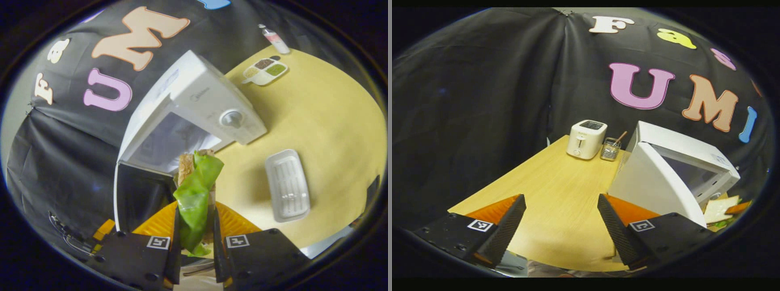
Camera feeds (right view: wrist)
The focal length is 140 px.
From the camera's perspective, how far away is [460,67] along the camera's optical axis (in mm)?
252

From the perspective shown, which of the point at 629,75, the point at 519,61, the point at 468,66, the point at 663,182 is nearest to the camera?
the point at 663,182

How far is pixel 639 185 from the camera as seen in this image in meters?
0.265

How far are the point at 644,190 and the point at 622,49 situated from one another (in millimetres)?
708

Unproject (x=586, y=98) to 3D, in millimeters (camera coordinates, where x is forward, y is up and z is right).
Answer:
(701, 277, 9)

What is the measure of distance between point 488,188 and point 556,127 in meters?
0.561

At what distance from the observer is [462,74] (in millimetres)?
271

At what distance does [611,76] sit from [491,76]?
0.548 m

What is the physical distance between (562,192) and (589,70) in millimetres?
653

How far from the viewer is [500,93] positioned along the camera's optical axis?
45.8cm

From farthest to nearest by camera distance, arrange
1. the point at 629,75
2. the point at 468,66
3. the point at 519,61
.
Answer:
1. the point at 629,75
2. the point at 519,61
3. the point at 468,66

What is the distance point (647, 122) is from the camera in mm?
644

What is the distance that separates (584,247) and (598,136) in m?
0.435

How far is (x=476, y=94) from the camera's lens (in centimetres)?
36.5

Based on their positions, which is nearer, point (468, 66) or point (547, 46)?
point (468, 66)

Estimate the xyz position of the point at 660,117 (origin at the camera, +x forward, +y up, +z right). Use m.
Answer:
(0.607, 0.152, 0.371)

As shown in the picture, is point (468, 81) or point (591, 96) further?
point (591, 96)

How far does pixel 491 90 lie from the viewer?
1.348ft

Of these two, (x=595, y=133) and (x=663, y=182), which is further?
(x=595, y=133)

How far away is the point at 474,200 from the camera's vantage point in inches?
10.66

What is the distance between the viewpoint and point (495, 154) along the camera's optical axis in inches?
21.14

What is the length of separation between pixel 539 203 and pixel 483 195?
0.556 feet

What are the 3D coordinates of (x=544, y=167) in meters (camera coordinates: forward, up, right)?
(0.495, -0.093, -0.149)
